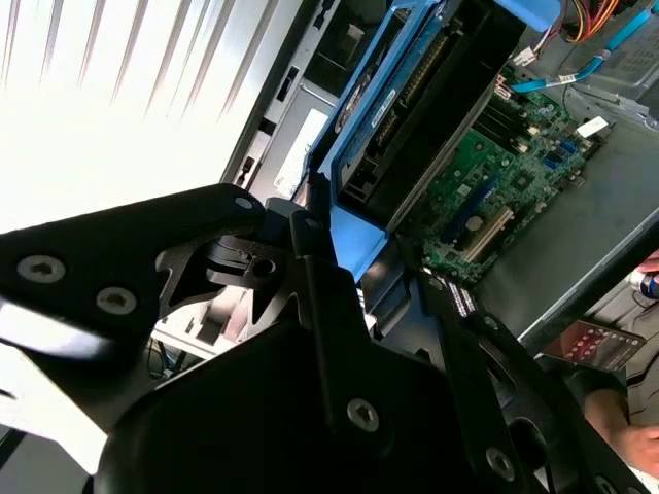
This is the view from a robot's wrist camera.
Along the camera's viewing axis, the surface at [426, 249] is 545 millimeters out.
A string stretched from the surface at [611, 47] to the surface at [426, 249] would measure 286 millimeters.
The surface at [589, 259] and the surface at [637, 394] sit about 517 millimeters from each other.
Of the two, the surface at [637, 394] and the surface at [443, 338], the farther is the surface at [637, 394].
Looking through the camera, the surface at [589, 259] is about 395 millimeters away.
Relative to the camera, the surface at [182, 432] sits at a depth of 56 millimeters.
